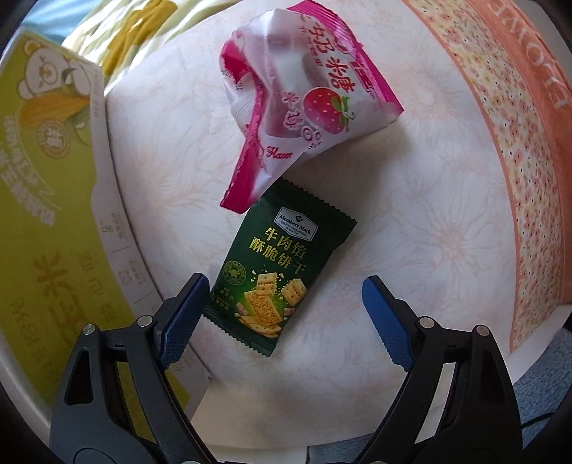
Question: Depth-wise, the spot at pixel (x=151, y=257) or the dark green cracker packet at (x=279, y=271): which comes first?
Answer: dark green cracker packet at (x=279, y=271)

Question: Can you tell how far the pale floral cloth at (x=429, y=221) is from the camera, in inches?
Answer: 4.7

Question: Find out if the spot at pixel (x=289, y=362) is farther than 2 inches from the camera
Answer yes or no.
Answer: yes

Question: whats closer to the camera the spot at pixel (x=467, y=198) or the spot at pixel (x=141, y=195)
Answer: spot at pixel (x=467, y=198)

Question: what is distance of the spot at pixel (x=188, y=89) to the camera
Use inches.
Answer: 5.1

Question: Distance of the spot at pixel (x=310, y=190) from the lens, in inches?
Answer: 4.9

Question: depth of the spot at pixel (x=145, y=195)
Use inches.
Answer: 5.4

